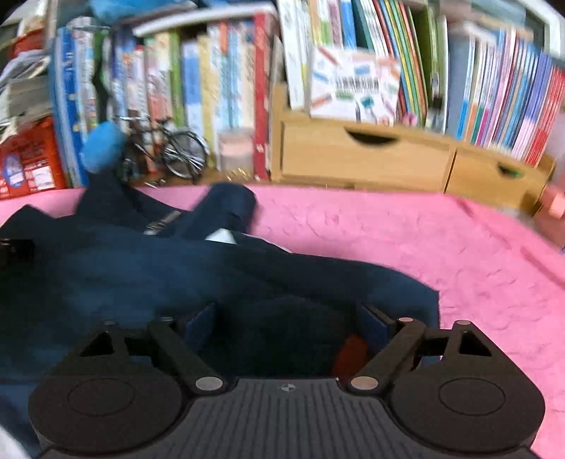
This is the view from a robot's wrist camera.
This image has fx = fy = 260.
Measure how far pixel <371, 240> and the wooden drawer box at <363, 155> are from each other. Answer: around 0.13 m
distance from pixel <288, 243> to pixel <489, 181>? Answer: around 0.32 m
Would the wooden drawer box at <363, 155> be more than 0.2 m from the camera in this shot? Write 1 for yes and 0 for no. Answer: 1
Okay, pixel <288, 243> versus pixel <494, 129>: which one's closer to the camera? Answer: pixel <288, 243>
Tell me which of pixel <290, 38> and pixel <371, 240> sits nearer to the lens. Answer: pixel <371, 240>
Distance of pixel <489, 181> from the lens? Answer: around 0.30 m
